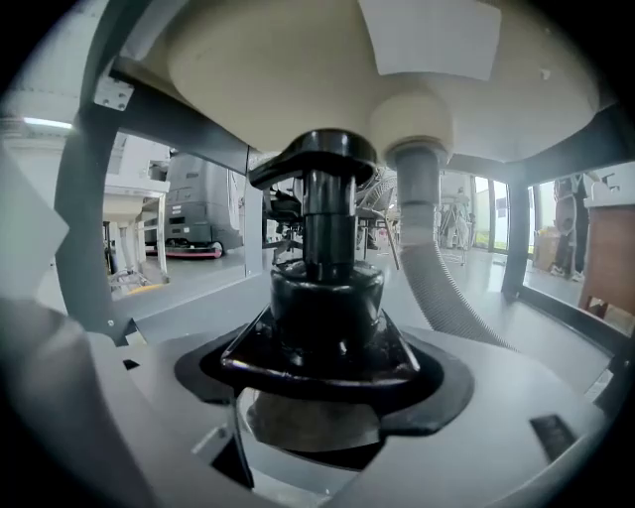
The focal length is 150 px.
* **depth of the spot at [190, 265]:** 875 mm.
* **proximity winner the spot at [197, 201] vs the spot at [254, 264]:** The spot at [254, 264].
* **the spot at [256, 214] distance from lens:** 359 mm.
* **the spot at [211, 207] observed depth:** 1084 mm.
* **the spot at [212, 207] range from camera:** 1094 mm.
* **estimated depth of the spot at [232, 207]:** 1386 mm.
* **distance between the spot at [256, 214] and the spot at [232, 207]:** 1286 mm.
